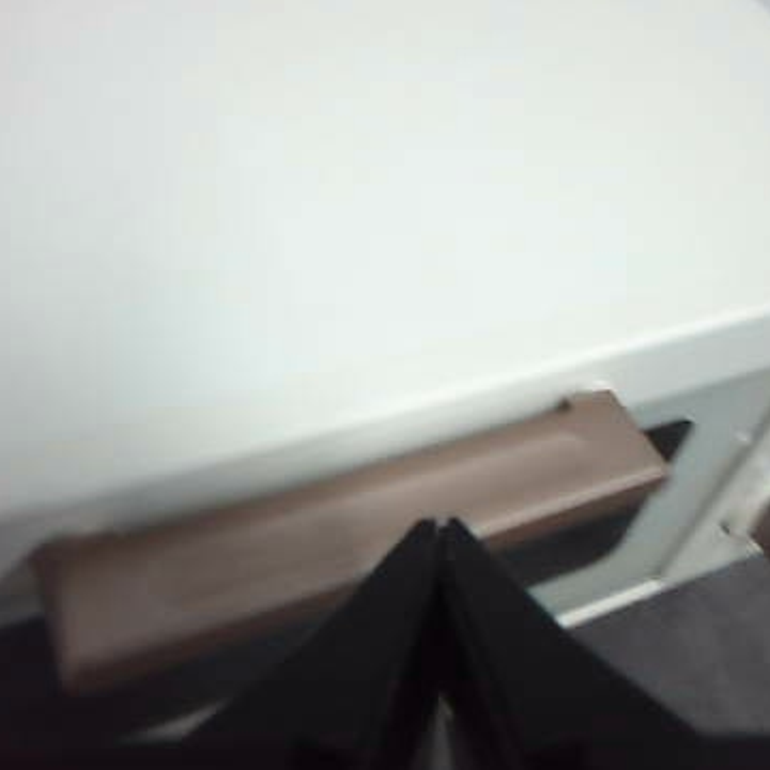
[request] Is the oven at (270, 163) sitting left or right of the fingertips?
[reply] left
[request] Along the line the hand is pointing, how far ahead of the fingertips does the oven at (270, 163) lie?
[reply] ~0.141 metres
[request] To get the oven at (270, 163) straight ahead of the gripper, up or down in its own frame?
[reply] up
